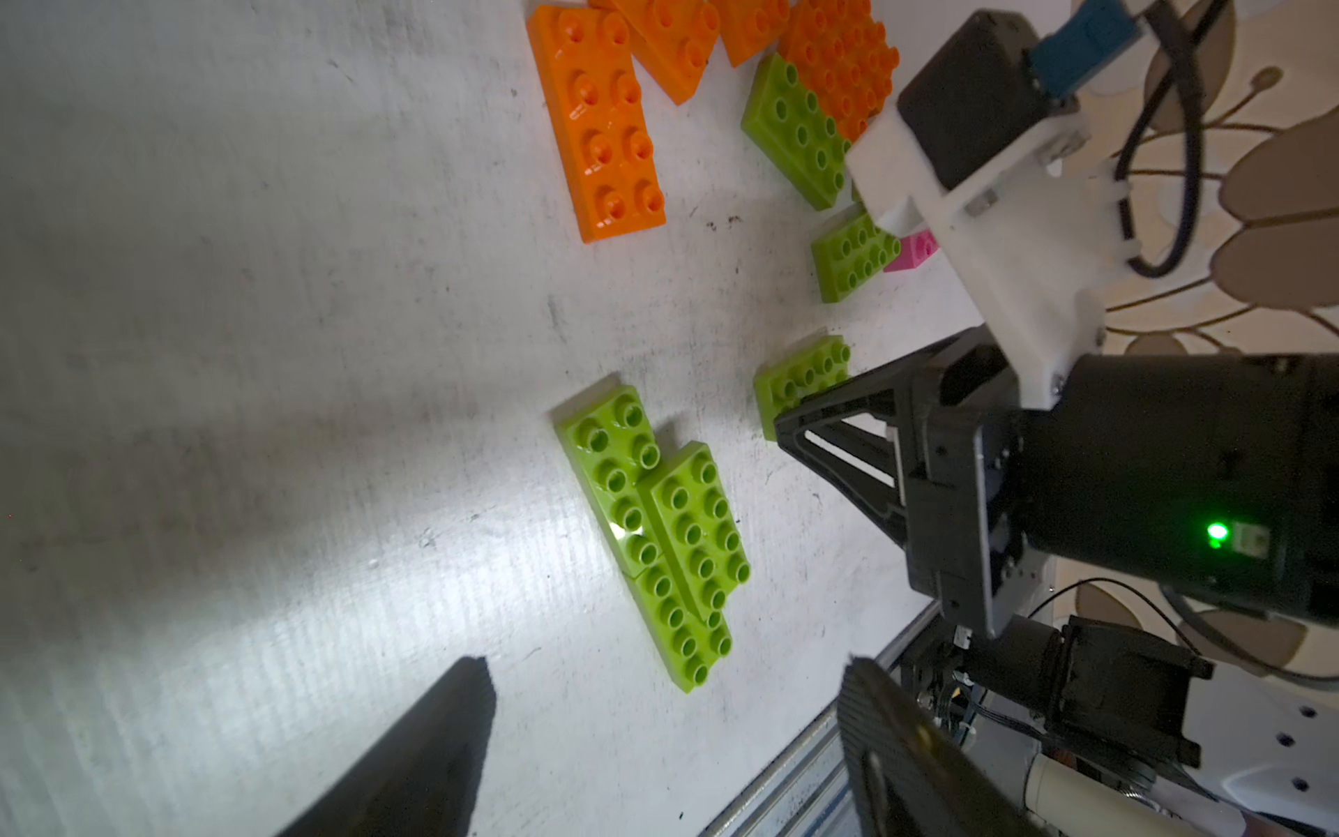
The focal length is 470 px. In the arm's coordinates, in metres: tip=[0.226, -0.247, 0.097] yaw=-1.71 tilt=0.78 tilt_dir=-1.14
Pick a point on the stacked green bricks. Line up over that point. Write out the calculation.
Stacked green bricks: at (652, 522)
Spot straight below the gripper: (510, 560)
Offset right in the picture ≈ 0.050 m
Offset up in the picture ≈ 0.006 m
Picture right, in the arm's axes = (cos(yaw), sin(yaw)) = (cos(-1.71), sin(-1.71)) = (-0.139, -0.990)
Picture up, in the arm's axes = (-sin(yaw), cos(yaw)) = (0.990, -0.139)
Move = offset right * picture right + offset up * picture up = 0.050 * (-0.139, -0.990) + 0.006 * (0.990, -0.139) = (-0.001, -0.050) m
New position = tip + move = (0.226, -0.247) + (-0.001, -0.050) = (0.225, -0.297) m
Length of the move = sqrt((-0.001)^2 + (-0.050)^2) = 0.050 m
Already lined up (within 0.02 m)? 0.050 >= 0.02, so no
